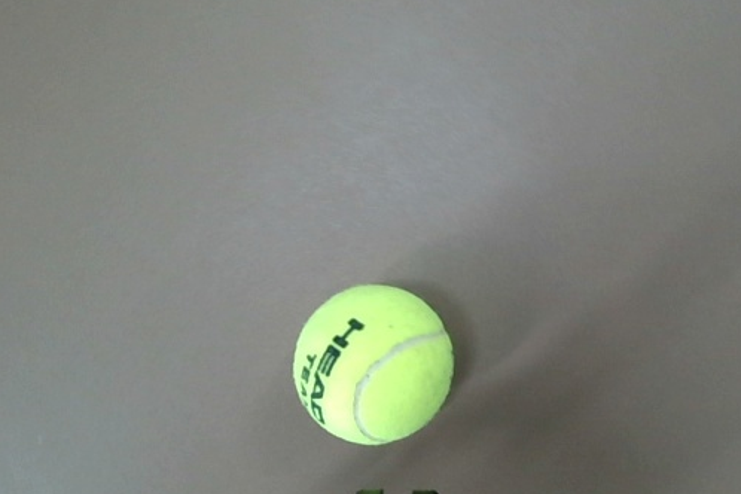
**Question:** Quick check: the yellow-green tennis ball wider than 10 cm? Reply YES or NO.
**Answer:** NO

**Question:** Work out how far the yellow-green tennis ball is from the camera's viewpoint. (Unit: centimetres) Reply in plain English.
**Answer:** Its depth is about 21.4 cm.

